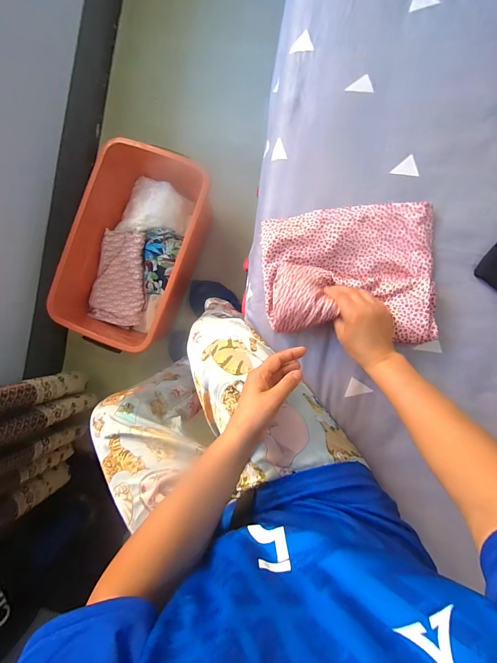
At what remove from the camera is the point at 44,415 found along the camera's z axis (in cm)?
74.7

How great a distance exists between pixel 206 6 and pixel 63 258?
107.7 centimetres

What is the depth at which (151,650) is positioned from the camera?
238mm

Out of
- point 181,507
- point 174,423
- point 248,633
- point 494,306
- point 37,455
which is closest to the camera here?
point 248,633

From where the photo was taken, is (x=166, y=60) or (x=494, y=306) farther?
(x=166, y=60)

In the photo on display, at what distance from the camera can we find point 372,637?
0.729ft

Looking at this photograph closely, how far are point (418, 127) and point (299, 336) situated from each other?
391 mm

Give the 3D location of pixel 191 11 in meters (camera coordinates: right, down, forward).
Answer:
(-0.203, -1.144, 1.133)

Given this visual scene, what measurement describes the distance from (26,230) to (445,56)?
39.44 inches

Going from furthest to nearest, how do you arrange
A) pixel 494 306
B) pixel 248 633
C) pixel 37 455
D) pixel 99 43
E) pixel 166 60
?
pixel 166 60 → pixel 99 43 → pixel 37 455 → pixel 494 306 → pixel 248 633

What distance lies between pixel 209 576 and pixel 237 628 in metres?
0.11

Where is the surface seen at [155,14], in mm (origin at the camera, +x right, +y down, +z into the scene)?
(-320, -1095, 1095)

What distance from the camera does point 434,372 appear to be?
1.735 ft

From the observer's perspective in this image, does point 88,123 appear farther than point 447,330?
Yes

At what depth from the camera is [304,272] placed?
507mm

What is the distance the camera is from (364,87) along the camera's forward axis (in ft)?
1.70

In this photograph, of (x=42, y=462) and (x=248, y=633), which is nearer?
(x=248, y=633)

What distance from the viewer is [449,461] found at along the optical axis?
13.40 inches

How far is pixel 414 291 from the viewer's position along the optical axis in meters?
0.49

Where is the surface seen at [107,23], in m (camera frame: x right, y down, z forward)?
(-0.464, -1.012, 1.042)

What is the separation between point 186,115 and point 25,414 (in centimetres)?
118.2

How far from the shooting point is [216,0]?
3.744 ft

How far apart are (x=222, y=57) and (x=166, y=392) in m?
1.27
